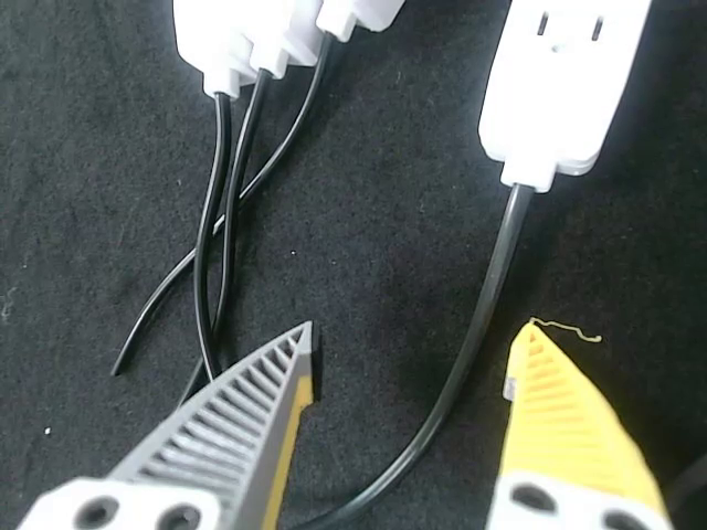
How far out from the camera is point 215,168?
16.3 centimetres

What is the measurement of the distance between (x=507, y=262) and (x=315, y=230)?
0.06m

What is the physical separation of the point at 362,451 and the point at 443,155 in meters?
0.09

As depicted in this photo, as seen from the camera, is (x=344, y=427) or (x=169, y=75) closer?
(x=344, y=427)

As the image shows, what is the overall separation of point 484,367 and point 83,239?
0.15 m

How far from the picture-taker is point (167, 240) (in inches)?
7.04

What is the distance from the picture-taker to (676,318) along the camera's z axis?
0.12 m

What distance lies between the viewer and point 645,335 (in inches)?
4.87

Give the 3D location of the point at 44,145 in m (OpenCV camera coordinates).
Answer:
(-0.121, -0.047, 0.207)

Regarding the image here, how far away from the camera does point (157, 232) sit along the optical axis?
0.18 metres

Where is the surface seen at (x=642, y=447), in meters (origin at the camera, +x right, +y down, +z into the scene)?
(0.073, 0.045, 0.121)

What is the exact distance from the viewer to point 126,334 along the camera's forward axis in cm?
18.0

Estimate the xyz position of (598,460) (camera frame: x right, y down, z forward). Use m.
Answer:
(0.042, 0.033, 0.083)

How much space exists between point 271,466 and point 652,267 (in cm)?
10.3

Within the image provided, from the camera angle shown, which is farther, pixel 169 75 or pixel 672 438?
pixel 169 75

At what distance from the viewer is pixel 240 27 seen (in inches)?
5.88

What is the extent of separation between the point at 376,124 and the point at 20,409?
6.72 inches

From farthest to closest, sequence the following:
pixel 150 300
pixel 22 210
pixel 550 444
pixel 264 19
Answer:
pixel 22 210
pixel 150 300
pixel 264 19
pixel 550 444

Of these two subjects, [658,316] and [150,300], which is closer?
[658,316]

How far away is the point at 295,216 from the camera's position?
6.36 inches

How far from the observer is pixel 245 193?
0.17 m

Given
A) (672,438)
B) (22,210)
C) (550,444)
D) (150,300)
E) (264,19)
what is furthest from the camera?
(22,210)

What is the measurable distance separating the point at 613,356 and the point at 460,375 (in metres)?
0.04
